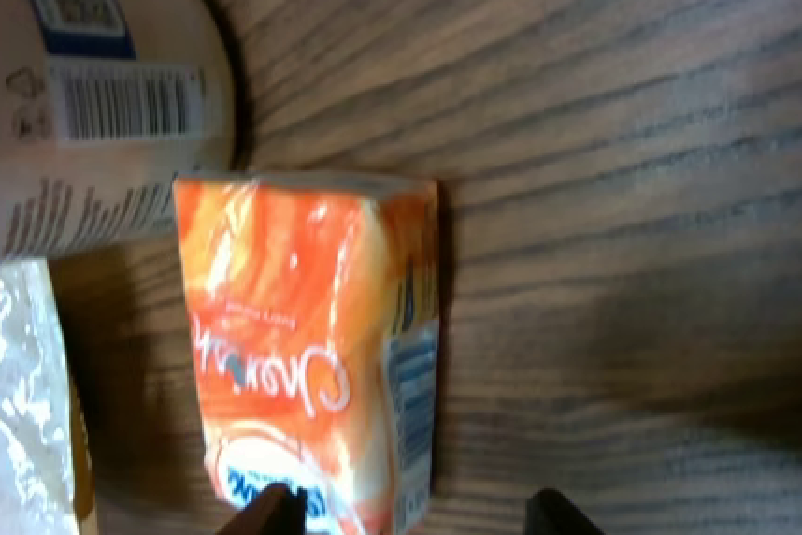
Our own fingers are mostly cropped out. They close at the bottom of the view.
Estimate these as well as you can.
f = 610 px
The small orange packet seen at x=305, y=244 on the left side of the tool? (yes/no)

Yes

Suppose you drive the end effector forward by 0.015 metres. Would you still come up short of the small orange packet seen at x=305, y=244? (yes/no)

Yes

